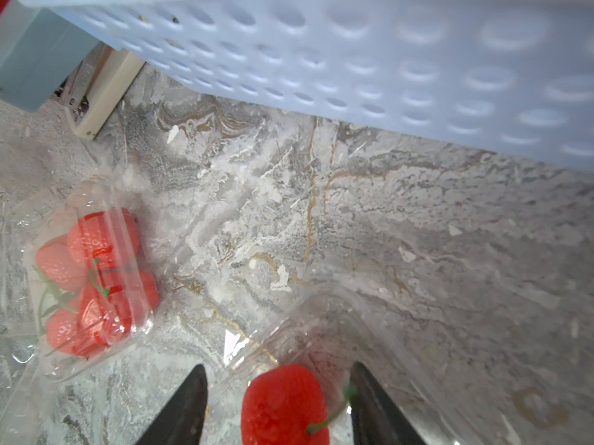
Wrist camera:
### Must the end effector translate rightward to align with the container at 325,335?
yes

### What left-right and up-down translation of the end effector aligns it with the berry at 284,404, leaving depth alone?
Move 0.1 cm right and 1.7 cm down to align with the berry at 284,404.

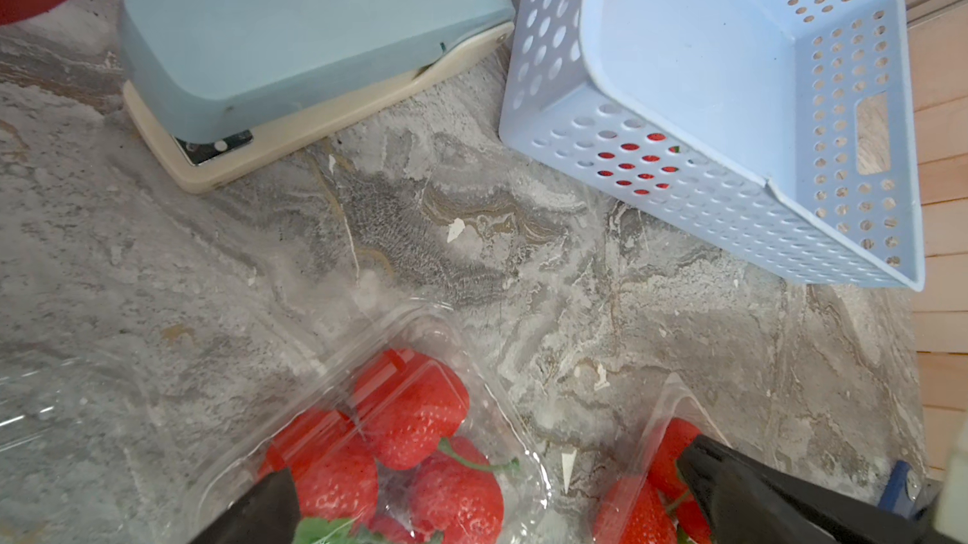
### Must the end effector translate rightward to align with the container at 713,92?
yes

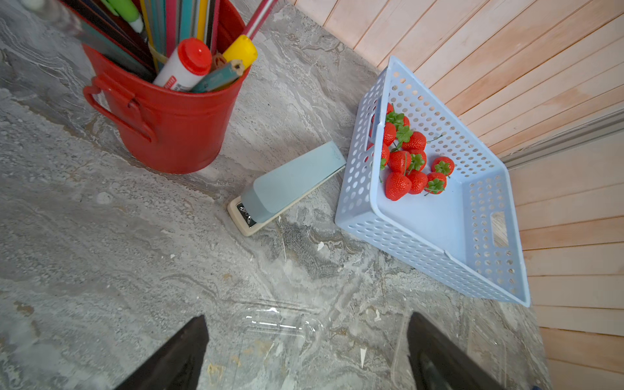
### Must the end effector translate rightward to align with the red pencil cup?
no

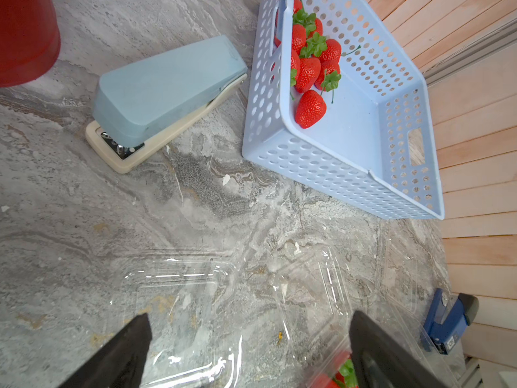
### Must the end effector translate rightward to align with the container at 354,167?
yes

